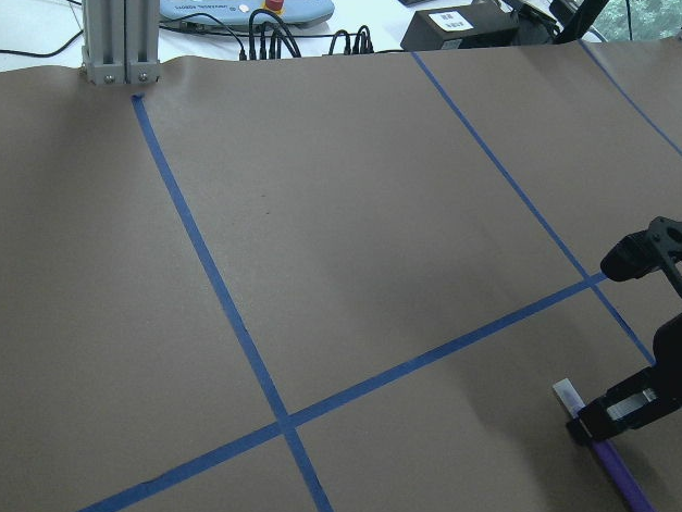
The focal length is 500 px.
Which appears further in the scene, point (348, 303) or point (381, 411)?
point (348, 303)

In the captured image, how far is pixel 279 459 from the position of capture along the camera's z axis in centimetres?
36.2

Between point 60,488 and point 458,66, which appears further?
point 458,66

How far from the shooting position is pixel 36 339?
1.160ft

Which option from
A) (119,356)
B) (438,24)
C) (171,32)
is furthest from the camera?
(438,24)

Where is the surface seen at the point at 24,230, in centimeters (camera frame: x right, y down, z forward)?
(-24.8, -2.0, 39.4)

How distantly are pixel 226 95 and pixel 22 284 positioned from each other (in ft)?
0.95

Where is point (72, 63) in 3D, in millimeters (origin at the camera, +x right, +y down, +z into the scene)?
(-346, -248, 649)

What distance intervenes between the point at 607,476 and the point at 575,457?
1.30 inches

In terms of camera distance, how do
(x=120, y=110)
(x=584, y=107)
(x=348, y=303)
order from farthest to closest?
(x=584, y=107) → (x=120, y=110) → (x=348, y=303)

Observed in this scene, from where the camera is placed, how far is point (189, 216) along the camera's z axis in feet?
1.48

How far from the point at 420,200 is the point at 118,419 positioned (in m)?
0.37

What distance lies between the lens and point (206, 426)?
0.36 m

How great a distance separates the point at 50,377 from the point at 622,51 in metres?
1.09

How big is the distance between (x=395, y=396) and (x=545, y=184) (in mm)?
383

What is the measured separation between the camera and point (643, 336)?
55.8cm

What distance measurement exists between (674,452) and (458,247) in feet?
0.93

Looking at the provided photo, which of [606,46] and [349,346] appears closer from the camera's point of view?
[349,346]

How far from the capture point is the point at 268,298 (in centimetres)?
43.2

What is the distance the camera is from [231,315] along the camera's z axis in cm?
41.2

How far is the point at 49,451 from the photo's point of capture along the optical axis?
12.58 inches

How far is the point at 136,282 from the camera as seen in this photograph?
40.2 cm

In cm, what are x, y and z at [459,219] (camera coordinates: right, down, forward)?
(13.2, -4.1, 56.5)
